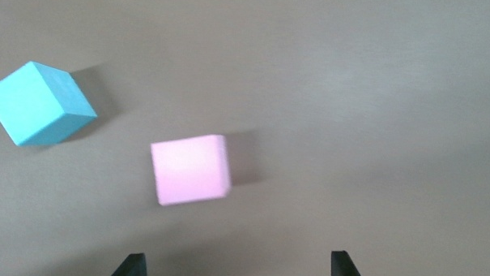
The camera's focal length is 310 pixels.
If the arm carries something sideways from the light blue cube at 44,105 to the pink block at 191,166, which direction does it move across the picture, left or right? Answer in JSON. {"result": "right"}
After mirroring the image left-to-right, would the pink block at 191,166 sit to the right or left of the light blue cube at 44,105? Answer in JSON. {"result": "left"}
